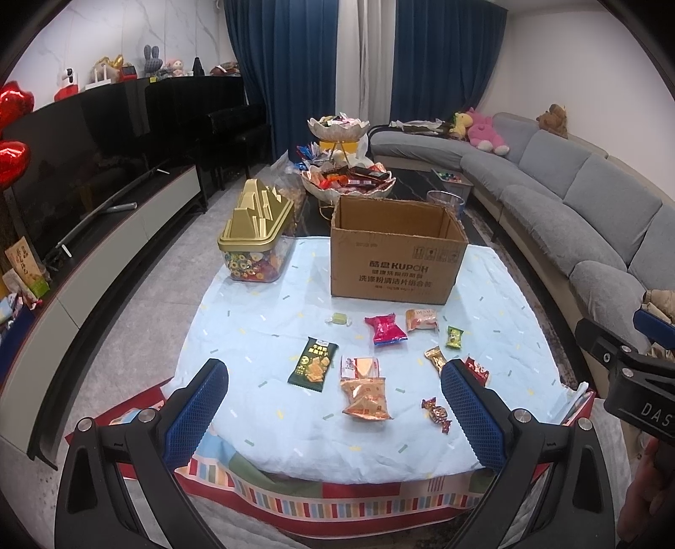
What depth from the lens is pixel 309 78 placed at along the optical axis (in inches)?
78.61

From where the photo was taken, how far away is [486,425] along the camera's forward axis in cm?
6.6

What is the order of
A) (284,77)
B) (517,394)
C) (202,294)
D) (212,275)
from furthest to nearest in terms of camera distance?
(284,77) > (212,275) > (202,294) > (517,394)

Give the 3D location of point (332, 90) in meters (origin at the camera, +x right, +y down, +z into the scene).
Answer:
(-0.019, -1.997, 2.085)

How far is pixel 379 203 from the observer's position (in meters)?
0.51

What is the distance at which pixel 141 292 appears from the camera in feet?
3.64

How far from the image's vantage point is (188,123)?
52.20 inches

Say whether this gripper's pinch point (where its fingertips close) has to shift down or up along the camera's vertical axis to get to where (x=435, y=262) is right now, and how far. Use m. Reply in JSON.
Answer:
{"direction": "up", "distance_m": 0.077}

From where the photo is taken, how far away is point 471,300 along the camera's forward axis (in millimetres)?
498

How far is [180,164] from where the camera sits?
1526 millimetres

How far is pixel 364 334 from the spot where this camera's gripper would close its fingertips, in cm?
32.0

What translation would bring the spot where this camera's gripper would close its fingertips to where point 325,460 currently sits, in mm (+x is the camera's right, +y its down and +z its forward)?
(-11, 191, 152)

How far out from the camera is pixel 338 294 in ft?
1.65

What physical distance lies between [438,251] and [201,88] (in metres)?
2.27

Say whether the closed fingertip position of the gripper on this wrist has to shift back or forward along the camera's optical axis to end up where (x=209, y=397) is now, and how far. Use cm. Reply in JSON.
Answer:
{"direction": "back", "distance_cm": 4.3}

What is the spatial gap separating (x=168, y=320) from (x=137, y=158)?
118.6 centimetres

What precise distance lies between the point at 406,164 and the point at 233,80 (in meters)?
1.97

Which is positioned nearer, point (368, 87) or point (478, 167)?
point (478, 167)

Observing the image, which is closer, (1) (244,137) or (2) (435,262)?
(2) (435,262)

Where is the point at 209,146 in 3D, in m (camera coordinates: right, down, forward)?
(-0.953, -1.066, 1.594)

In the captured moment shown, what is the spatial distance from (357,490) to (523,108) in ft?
10.62

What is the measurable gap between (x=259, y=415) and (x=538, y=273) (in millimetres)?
1308

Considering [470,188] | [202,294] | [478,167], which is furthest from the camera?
[470,188]

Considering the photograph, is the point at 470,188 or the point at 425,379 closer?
the point at 425,379

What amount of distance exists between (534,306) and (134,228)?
2071mm

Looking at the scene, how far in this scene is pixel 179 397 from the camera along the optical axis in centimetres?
7.5

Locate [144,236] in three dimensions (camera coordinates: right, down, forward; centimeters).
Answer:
(-103.6, -27.6, 112.1)
